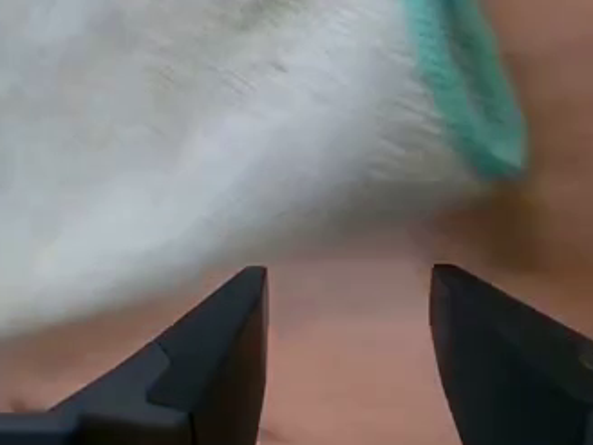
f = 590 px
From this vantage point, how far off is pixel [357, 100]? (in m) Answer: roughly 0.129 meters
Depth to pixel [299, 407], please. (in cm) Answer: roughly 16.5 centimeters
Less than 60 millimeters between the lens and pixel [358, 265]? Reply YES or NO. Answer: NO
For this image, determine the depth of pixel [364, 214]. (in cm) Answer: roughly 13.6 centimeters
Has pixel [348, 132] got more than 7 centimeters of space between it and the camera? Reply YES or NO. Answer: YES
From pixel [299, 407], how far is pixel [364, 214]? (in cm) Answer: roughly 6.2 centimeters
